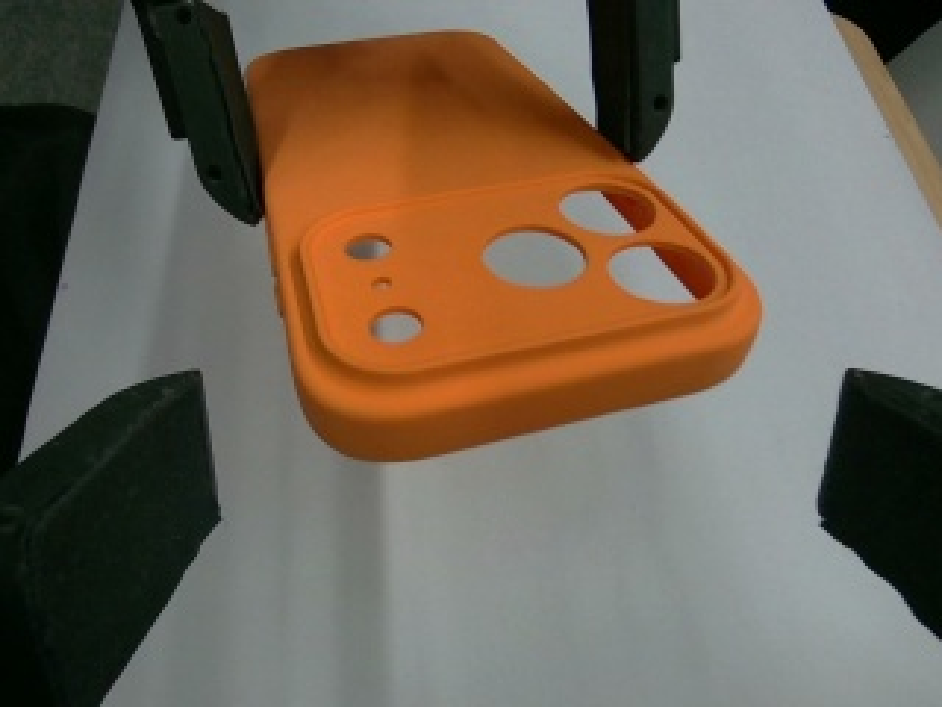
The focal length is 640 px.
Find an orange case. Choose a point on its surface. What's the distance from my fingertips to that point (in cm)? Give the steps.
Where the fingertips would meet: pixel (508, 390), depth: about 11.2 cm
Orange case: pixel (425, 151), depth: about 13.5 cm
Forward = object depth - fingertip depth = 13.5 - 11.2 = 2.3 cm
Right of the fingertips: about -1.6 cm
Down from the fingertips: about -4.9 cm
Straight-line distance = sqrt(forward^2 + right^2 + down^2) = sqrt(2.3^2 + (-1.6)^2 + (-4.9)^2) = 5.6 cm
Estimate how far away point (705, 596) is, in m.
0.23
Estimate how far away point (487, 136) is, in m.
0.14
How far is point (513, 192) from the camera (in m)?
0.12
